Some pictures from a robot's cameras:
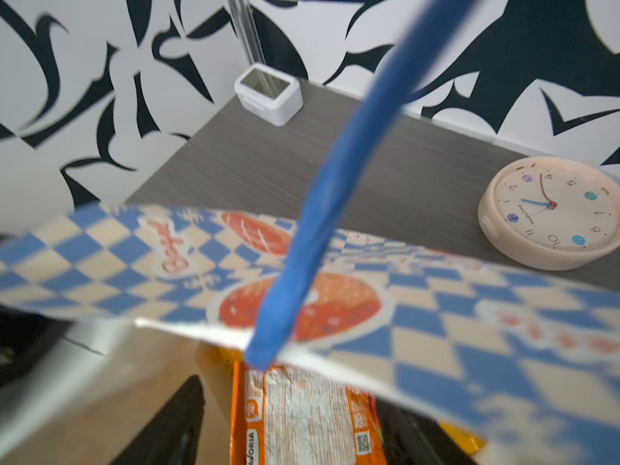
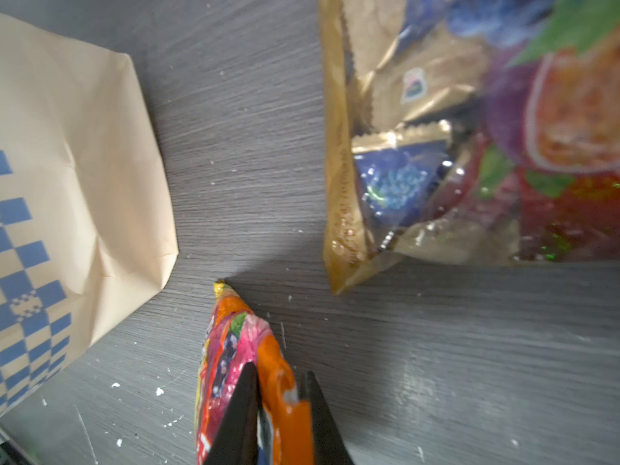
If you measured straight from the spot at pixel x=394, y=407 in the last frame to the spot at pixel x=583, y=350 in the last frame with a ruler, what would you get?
3.3 inches
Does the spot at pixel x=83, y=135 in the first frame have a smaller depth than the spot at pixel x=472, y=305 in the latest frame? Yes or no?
No
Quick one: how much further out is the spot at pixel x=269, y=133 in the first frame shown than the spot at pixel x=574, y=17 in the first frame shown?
7.7 inches
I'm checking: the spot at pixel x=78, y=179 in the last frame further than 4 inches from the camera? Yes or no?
Yes
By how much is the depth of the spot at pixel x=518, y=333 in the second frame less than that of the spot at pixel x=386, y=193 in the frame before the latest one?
10.7 inches
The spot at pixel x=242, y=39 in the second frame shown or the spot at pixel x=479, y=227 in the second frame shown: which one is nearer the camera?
The spot at pixel x=479, y=227 in the second frame shown
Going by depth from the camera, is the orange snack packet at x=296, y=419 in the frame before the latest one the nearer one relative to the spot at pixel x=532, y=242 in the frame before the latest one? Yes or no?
Yes
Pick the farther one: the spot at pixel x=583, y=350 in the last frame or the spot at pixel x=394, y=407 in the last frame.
The spot at pixel x=394, y=407 in the last frame
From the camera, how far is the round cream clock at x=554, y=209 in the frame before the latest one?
12.4 inches
